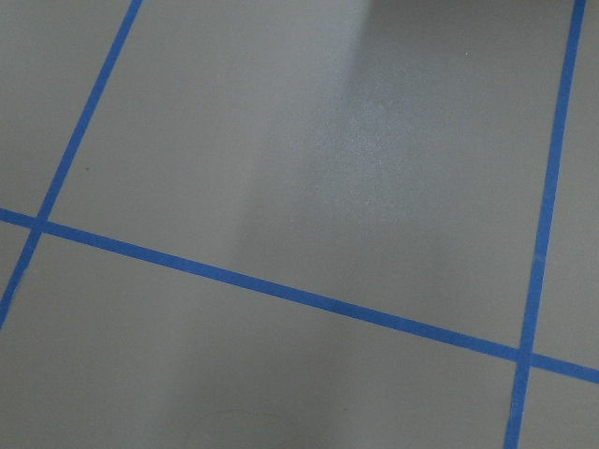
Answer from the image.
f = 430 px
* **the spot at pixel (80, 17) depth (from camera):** 402 mm.
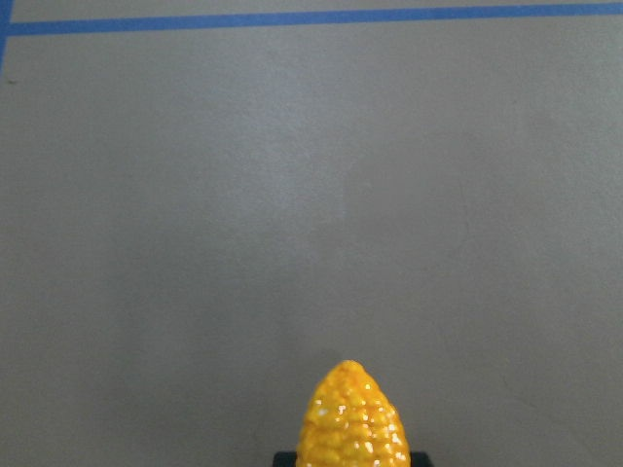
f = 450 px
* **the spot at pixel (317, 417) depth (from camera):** 142 mm.
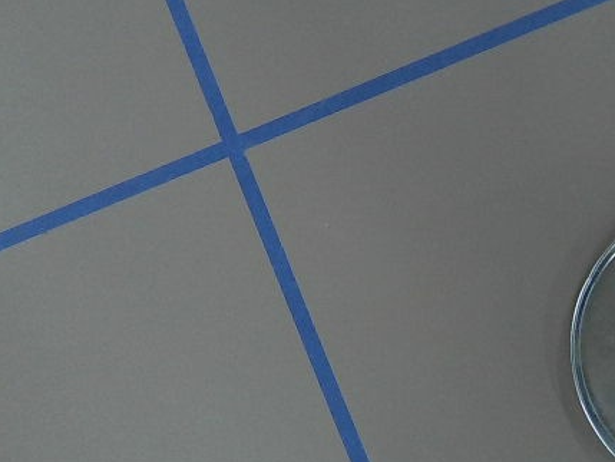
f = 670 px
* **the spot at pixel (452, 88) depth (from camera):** 388 mm.
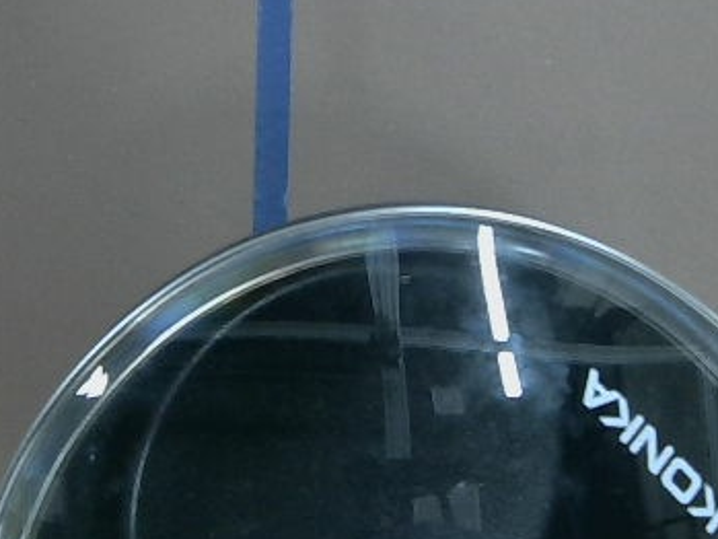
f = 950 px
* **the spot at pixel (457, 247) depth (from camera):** 227 mm.
